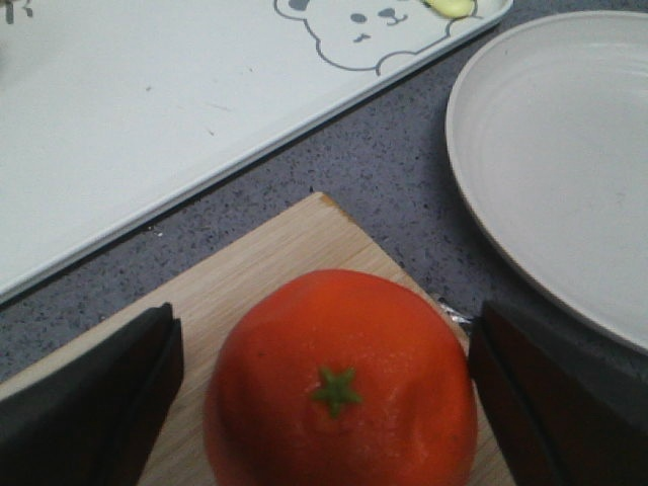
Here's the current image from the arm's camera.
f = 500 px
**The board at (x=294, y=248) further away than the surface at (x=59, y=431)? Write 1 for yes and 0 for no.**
1

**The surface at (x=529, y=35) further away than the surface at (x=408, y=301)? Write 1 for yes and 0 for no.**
1

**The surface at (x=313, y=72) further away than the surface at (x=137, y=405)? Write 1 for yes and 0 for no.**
1

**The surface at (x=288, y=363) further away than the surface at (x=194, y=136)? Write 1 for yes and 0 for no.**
0

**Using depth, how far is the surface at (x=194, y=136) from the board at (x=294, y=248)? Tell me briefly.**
That's roughly 4 inches.

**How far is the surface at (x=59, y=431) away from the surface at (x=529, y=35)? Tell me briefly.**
I'd say 11 inches.

